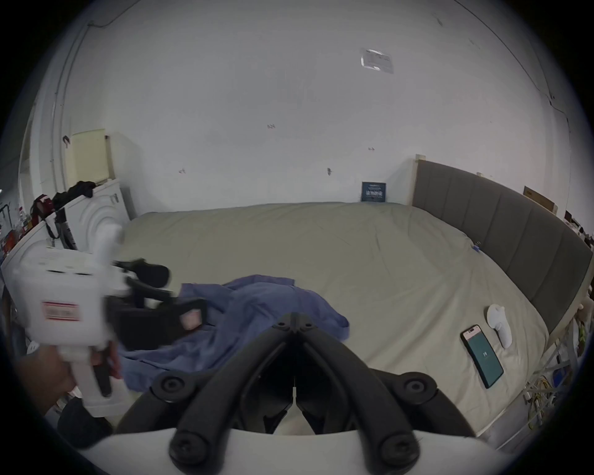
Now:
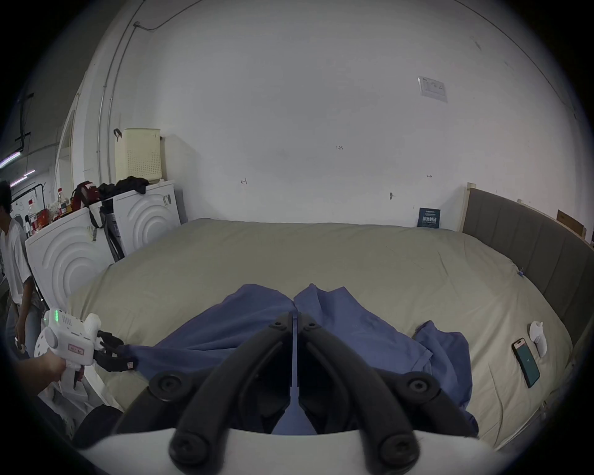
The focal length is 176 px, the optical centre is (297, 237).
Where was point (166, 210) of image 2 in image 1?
[114, 209]
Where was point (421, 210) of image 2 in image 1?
[364, 184]
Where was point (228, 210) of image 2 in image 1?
[171, 201]
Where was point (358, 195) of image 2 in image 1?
[293, 173]
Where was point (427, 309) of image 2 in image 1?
[343, 290]
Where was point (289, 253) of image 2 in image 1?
[213, 239]
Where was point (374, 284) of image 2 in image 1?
[287, 264]
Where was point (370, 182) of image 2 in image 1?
[306, 159]
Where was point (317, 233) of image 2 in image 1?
[248, 215]
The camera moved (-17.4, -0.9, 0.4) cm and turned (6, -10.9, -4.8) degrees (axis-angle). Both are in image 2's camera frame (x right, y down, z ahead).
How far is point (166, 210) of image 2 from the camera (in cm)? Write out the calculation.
In image 1: (114, 209)
Lens distortion: too large to triangulate
Depth ≈ 107.3 cm
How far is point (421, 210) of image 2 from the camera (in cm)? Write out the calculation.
In image 1: (364, 184)
Lens distortion: too large to triangulate
Depth ≈ 97.3 cm
